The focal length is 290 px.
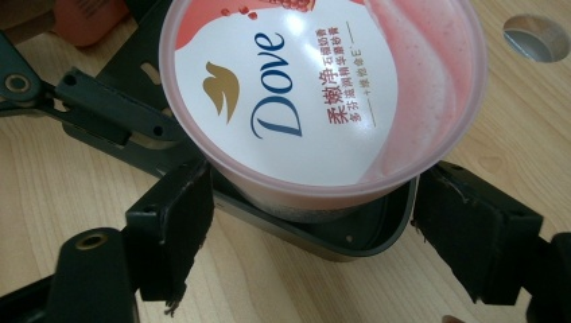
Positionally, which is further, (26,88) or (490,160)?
(490,160)

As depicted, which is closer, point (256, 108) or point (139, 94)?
point (256, 108)

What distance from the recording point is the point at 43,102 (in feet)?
0.278

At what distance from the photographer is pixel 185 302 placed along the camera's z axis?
15.8cm

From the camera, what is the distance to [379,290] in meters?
0.161

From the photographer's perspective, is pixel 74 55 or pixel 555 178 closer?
pixel 555 178

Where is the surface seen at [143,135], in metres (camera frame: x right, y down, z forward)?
(-0.044, -0.008, 0.091)

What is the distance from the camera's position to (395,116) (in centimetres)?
8.1

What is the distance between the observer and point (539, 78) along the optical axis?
0.214 m

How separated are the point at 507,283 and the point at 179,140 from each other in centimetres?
9.8

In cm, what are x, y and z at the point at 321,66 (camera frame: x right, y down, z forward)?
(1.0, -2.7, 8.4)

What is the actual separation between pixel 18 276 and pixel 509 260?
0.225m

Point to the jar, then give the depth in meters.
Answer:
(323, 101), 0.082 meters

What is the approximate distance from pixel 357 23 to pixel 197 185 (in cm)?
6.6

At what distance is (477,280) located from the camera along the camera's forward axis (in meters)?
0.070

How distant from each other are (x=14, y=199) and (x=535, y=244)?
0.249 metres

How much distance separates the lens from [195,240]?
0.080 meters

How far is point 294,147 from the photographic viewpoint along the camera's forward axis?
0.079 metres
